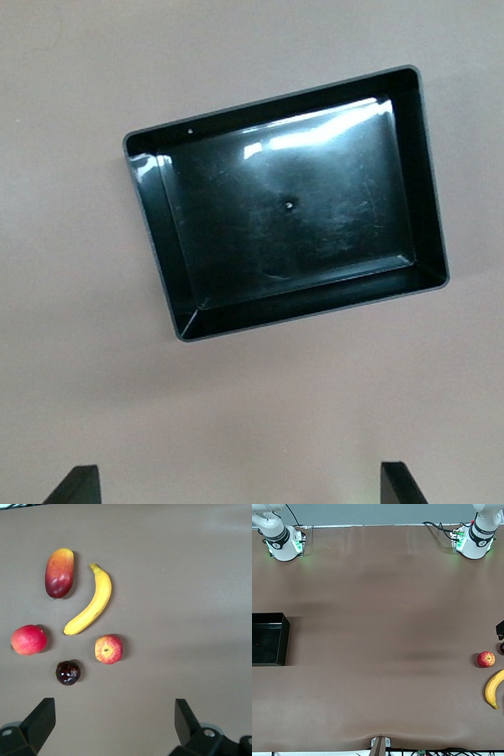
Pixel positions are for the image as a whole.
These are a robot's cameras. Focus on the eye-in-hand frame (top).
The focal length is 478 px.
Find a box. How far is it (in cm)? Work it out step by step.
Location: (159, 240)
Opposite edges: (152, 236), (433, 175)
Apparent size = sqrt((433 - 152)^2 + (236 - 175)^2) = 288 px
True size: about 32.8 cm
Depth = focal length * true size / apparent size = 478 * 32.8 / 288 = 54.4 cm
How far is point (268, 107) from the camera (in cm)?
51.7
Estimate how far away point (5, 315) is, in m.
0.650
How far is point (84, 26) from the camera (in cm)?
56.2
